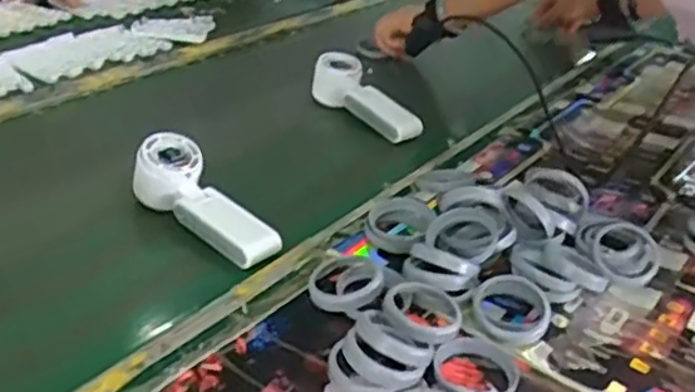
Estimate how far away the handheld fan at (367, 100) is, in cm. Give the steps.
Endpoints: (314, 67), (423, 127)
Actual size ≈ 15.2 cm
Size in the image = √((423 - 314)² + (127 - 67)²) = 124 px
Focal length ≈ 740 px
Depth = focal length × actual size / size in the image = 740 × 15.2 / 124 = 90.7 cm
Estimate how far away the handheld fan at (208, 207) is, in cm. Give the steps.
Endpoints: (140, 143), (253, 265)
Actual size ≈ 14.8 cm
Size in the image = √((253 - 140)² + (265 - 143)²) = 166 px
Depth = focal length × actual size / size in the image = 740 × 14.8 / 166 = 66.0 cm
